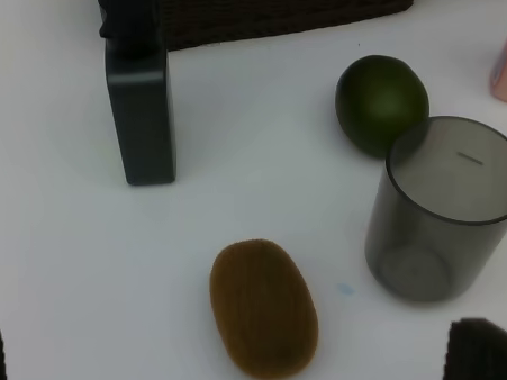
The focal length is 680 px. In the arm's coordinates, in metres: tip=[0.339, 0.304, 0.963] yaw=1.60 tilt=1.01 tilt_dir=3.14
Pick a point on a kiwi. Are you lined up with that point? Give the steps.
Kiwi: pixel (264, 306)
Going straight down, the gripper lands: below the image
Offset right in the image ≈ 0.039 m
Offset up in the image ≈ 0.107 m
Image right, in the arm's axes = (cos(yaw), sin(yaw)) = (cos(1.60), sin(1.60)) = (-0.029, 1.000)
Image up, in the arm's axes = (-sin(yaw), cos(yaw)) = (-1.000, -0.029)
Move = offset right × image right + offset up × image up = 0.039 × (-0.029, 1.000) + 0.107 × (-1.000, -0.029) = (-0.108, 0.036) m
New position = tip + move = (0.339, 0.304) + (-0.108, 0.036) = (0.231, 0.340) m
Length of the move = √((-0.108)² + 0.036²) = 0.114 m
Lined up (within 0.02 m)? 0.114 ≥ 0.02, so no
